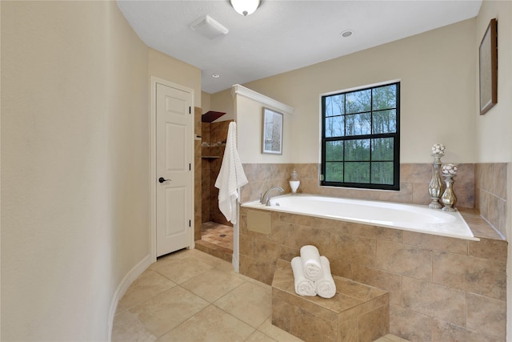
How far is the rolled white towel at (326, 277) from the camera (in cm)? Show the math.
Endpoints: (320, 257), (330, 298)
Real size ≈ 29.4 cm
Size in the image = sqrt((330 - 320)^2 + (298 - 257)^2) = 42 px
Focal length ≈ 210 px
Distance = focal length * real size / size in the image = 210 * 29.4 / 42 = 147.0 cm
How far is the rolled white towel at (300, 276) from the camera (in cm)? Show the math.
Endpoints: (299, 256), (305, 296)
Real size ≈ 28.2 cm
Size in the image = sqrt((305 - 299)^2 + (296 - 256)^2) = 40 px
Distance = focal length * real size / size in the image = 210 * 28.2 / 40 = 148.1 cm
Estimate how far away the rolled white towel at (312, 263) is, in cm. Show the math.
Endpoints: (308, 245), (315, 281)
Real size ≈ 26.2 cm
Size in the image = sqrt((315 - 308)^2 + (281 - 245)^2) = 37 px
Distance = focal length * real size / size in the image = 210 * 26.2 / 37 = 148.7 cm
